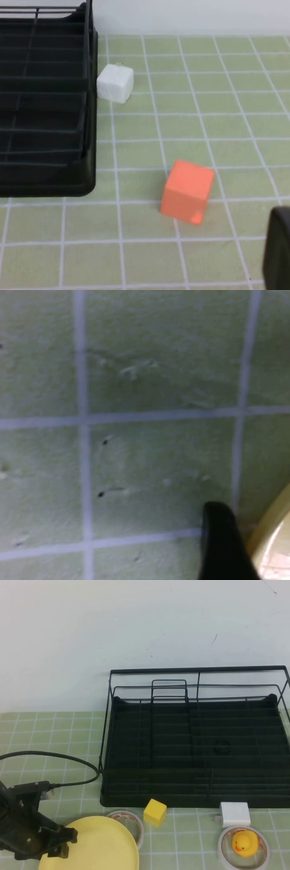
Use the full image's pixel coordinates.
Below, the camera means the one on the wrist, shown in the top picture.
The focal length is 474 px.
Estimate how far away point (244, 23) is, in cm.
66.6
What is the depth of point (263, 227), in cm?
41.0
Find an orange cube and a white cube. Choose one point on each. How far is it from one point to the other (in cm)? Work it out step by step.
Orange cube: pixel (187, 189), depth: about 38.5 cm
White cube: pixel (115, 82), depth: about 51.5 cm
Offset in the image plane: about 11.2 cm
Depth offset = 51.5 - 38.5 = 13.0 cm
Total distance = sqrt(offset in the image plane^2 + depth offset^2) = sqrt(11.2^2 + 13.0^2) = 17.2 cm
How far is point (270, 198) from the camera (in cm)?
43.7
